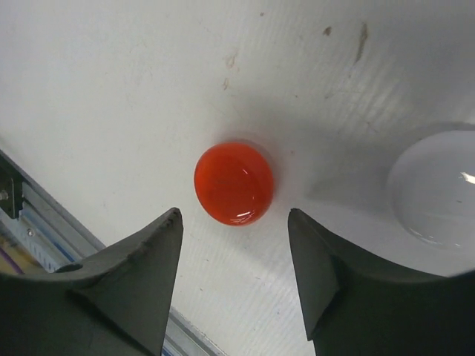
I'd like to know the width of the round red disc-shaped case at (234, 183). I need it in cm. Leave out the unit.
4.7
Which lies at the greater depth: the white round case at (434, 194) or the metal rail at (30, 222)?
metal rail
